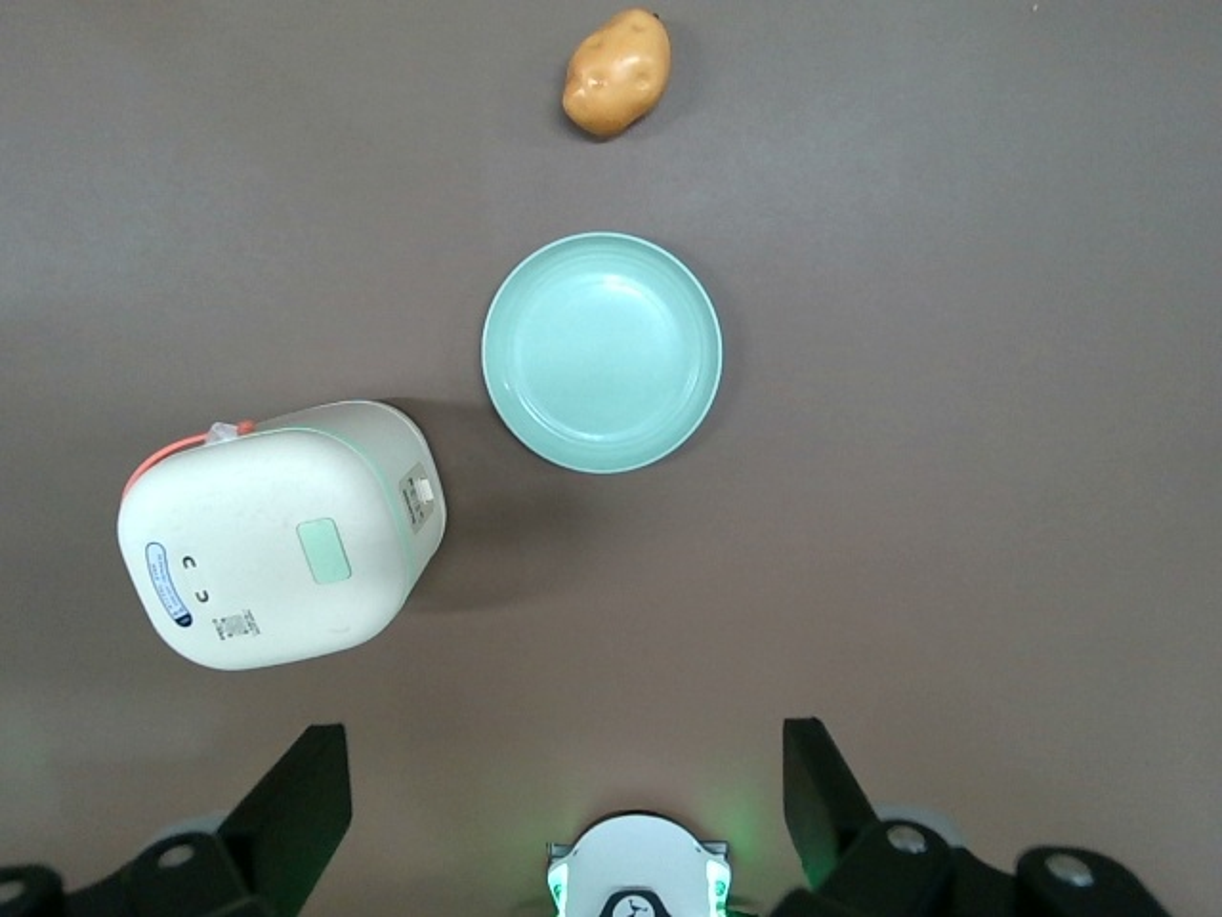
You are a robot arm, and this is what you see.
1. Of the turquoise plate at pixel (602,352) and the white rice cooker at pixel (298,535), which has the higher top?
white rice cooker
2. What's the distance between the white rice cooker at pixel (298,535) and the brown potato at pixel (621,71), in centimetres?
39.4
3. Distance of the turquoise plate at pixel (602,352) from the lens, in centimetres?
62.2
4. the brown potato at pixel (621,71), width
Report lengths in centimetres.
8.9
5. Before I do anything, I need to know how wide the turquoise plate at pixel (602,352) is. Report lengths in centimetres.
19.6
